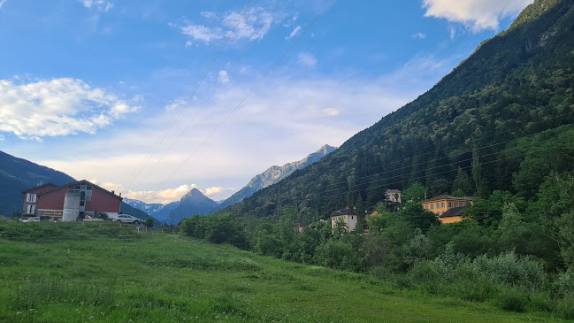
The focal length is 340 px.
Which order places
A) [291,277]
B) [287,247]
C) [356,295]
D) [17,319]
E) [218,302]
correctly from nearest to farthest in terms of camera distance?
[17,319]
[218,302]
[356,295]
[291,277]
[287,247]

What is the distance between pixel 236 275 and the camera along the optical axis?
28.5m

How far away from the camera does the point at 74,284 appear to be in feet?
42.6

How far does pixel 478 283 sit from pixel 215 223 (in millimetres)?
53650

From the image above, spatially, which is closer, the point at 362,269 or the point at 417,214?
the point at 362,269

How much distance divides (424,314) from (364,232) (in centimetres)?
4872

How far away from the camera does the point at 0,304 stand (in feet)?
29.1

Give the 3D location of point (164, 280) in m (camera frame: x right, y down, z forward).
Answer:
(-7.64, 7.42, 21.14)

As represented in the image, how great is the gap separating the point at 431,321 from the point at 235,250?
43096 millimetres

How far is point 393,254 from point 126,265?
32.6 metres

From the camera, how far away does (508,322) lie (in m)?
14.3

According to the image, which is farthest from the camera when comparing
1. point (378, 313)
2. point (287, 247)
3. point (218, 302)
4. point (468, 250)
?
point (287, 247)

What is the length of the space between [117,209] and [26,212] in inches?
707

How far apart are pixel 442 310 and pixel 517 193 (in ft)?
213

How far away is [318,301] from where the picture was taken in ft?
60.4

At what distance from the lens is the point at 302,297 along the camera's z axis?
1922 centimetres

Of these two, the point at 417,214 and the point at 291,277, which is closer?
the point at 291,277

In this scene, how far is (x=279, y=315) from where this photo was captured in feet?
40.1

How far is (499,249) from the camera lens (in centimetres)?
4069

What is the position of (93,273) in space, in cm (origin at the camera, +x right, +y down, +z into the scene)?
(-1224, 710, 2134)

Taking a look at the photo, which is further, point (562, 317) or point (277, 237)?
point (277, 237)

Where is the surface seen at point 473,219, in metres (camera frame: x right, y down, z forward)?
(31.96, 9.85, 57.84)

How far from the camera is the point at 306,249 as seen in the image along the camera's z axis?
2256 inches
